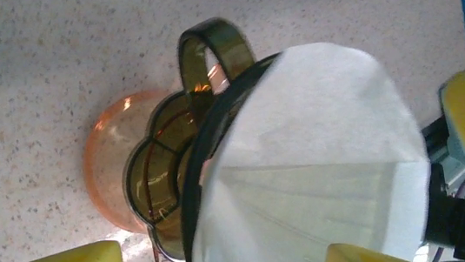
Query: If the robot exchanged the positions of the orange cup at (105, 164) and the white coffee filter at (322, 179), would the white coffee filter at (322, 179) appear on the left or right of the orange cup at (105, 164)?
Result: left
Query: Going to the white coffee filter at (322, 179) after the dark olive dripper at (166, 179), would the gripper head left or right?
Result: right
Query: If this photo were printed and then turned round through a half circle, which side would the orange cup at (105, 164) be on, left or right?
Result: right
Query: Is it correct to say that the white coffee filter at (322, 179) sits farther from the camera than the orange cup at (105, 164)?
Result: no
